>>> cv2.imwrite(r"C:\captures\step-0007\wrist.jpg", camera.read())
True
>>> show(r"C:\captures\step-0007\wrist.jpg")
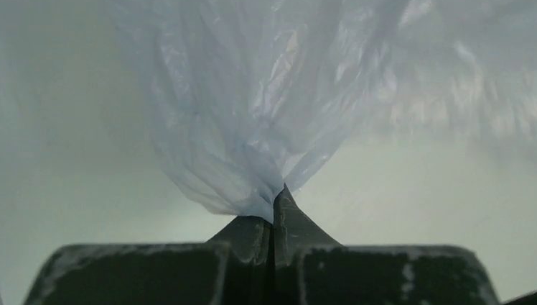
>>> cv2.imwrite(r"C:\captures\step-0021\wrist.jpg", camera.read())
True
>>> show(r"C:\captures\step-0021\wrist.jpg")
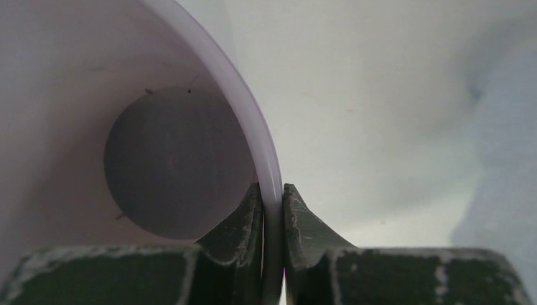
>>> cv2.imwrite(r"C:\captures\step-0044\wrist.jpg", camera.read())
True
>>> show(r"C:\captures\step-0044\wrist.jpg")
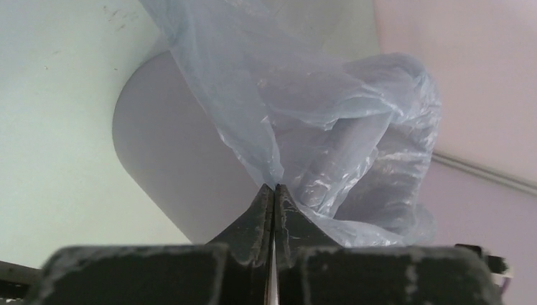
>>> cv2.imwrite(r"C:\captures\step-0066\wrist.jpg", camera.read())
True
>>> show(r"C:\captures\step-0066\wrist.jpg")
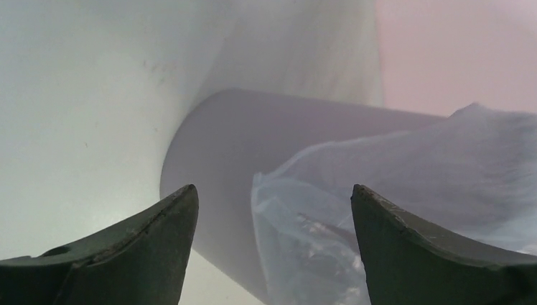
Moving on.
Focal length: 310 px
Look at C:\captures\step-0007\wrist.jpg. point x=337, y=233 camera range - 0.236 metres
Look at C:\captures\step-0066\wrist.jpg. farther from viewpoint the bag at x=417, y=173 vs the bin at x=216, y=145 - the bin
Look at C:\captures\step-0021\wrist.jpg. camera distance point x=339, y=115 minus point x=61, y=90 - 0.221 metres
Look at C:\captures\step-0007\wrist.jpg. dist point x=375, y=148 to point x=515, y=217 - 0.155 metres
